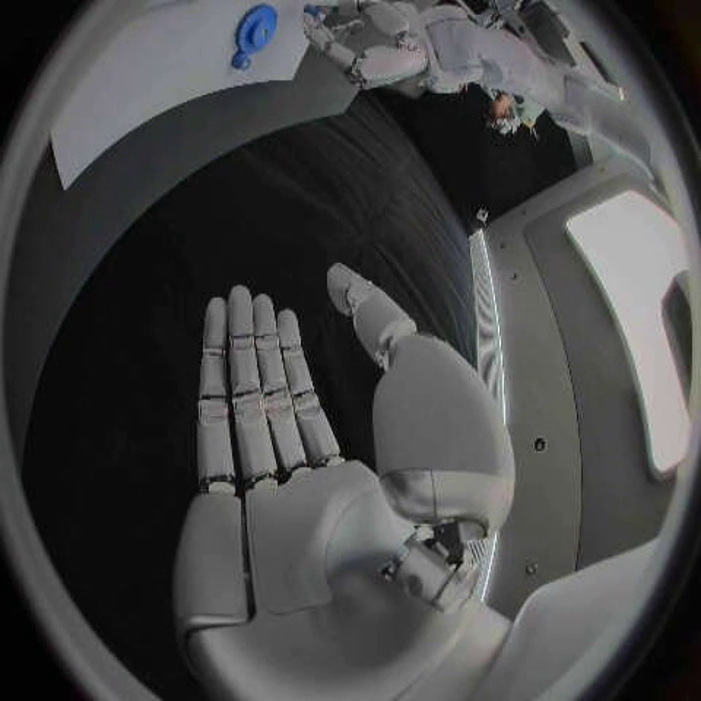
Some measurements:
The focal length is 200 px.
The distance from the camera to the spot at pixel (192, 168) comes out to 21.0 cm.
